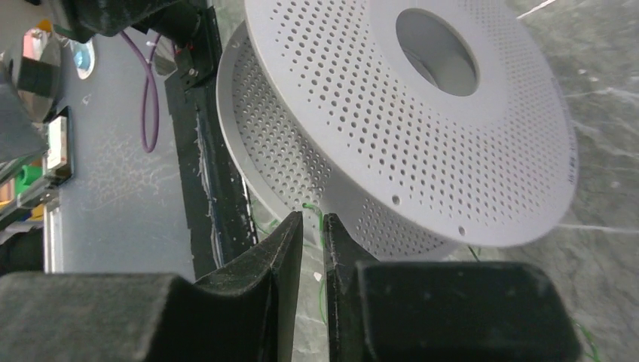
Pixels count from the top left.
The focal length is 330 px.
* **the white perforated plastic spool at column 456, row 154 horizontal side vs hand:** right
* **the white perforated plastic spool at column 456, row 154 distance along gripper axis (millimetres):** 16
